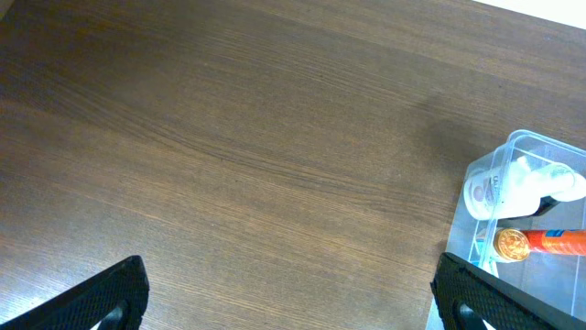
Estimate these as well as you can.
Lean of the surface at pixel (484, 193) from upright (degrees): 1 degree
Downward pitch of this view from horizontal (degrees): 74 degrees
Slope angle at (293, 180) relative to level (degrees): 0 degrees
